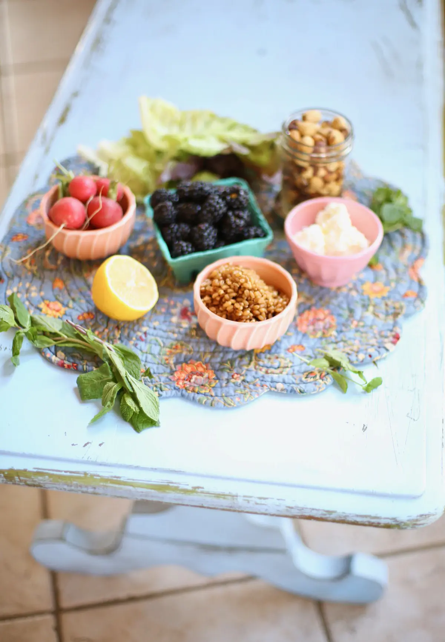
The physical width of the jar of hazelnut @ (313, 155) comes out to 71 mm.
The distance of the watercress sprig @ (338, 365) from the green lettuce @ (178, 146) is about 336 mm.
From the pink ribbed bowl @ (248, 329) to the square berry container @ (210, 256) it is 111 mm.
